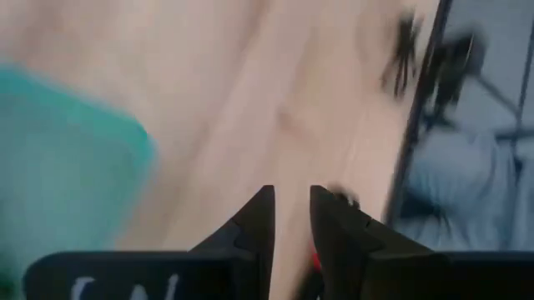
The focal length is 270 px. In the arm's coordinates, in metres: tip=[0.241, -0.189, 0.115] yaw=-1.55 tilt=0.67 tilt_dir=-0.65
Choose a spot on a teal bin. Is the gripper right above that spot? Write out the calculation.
Teal bin: pixel (77, 149)
Spot straight below the gripper: (215, 198)
Gap right in the picture ≈ -0.096 m
Gap up in the picture ≈ 0.033 m
Picture right, in the arm's axes = (cos(yaw), sin(yaw)) = (cos(-1.55), sin(-1.55)) = (0.021, -1.000)
Picture up, in the arm's axes = (-sin(yaw), cos(yaw)) = (1.000, 0.021)
Move = gap right * picture right + gap up * picture up = -0.096 * (0.021, -1.000) + 0.033 * (1.000, 0.021) = (0.031, 0.097) m
Goal = tip + move = (0.241, -0.189) + (0.031, 0.097) = (0.272, -0.092) m
Distance to move = sqrt(0.031^2 + 0.097^2) = 0.102 m
Lined up (within 0.02 m)? 0.102 >= 0.02, so no
